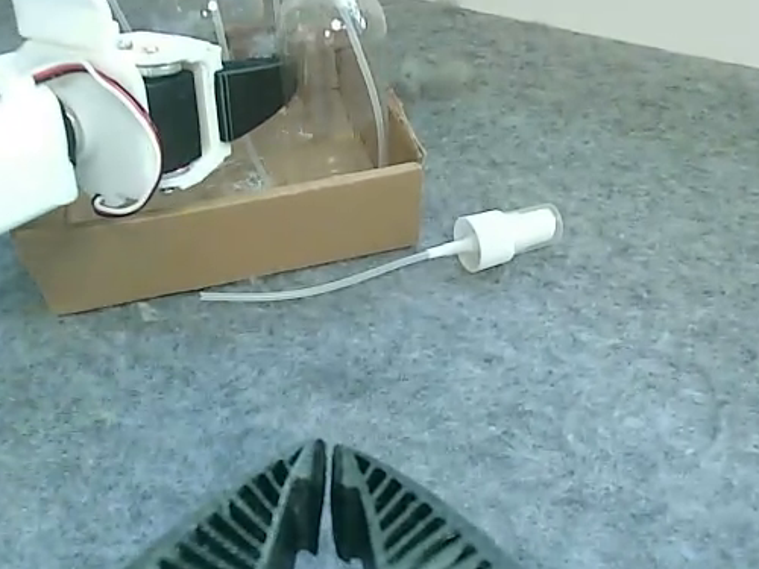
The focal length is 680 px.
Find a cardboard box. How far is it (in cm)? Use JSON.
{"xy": [204, 235], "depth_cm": 25.8}
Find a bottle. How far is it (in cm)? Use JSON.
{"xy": [333, 18], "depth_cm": 24.4}
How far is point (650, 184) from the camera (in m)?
0.321
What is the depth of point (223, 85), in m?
0.231
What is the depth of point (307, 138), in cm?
35.3
